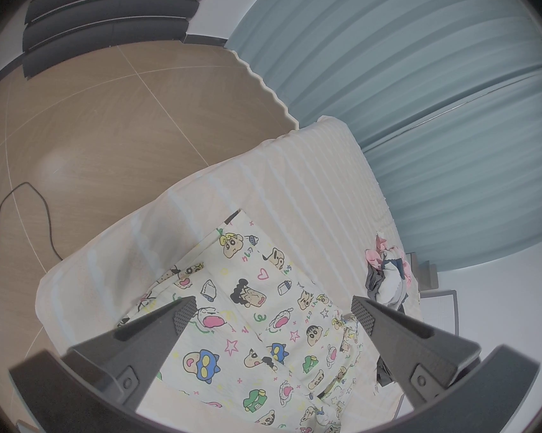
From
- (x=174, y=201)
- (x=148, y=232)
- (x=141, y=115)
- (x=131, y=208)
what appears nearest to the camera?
(x=148, y=232)

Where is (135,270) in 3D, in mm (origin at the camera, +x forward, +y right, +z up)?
(166, -171, -68)

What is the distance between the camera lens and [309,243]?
0.389 meters

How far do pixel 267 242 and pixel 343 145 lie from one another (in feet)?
2.507

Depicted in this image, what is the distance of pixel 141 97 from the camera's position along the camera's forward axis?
0.599 m

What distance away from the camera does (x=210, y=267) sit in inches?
8.93

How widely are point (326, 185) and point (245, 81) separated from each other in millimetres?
1317

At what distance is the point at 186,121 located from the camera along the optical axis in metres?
0.740

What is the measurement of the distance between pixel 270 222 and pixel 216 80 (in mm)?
1268

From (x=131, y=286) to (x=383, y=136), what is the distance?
1578 millimetres

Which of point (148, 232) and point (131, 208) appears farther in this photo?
point (131, 208)

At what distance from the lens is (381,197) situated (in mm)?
1020

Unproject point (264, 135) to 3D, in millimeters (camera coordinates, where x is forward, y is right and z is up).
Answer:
(1104, -50, 577)

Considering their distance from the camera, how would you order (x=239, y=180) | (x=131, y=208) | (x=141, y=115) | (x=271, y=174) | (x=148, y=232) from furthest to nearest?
(x=141, y=115) > (x=131, y=208) > (x=271, y=174) > (x=239, y=180) > (x=148, y=232)

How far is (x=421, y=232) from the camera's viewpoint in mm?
1301

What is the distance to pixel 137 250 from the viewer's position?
0.176m

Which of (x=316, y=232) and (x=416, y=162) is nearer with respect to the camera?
(x=316, y=232)

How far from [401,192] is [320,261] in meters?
1.372

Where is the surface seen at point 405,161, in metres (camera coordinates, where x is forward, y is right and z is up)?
(1.068, 1.086, 0.450)

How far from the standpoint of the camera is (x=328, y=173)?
56.7cm

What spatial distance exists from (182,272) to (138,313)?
0.259 ft

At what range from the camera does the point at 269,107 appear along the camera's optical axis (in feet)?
4.156

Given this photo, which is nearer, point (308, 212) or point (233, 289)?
point (233, 289)
